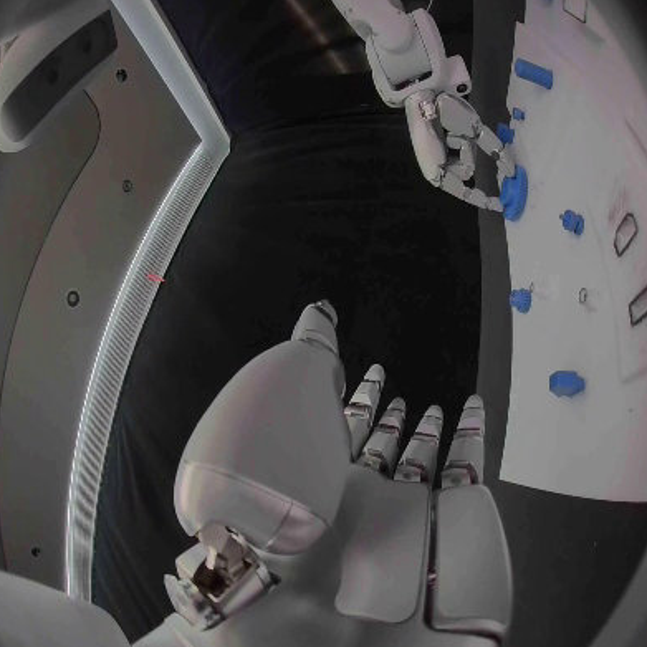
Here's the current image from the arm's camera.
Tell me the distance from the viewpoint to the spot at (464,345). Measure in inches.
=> 21.6 in
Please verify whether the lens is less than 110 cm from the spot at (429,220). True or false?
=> True
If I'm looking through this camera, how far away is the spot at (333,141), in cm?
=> 104.8 cm
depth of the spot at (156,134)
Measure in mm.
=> 947 mm
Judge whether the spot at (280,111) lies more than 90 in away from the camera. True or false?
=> False
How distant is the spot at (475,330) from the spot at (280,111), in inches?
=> 56.5 in
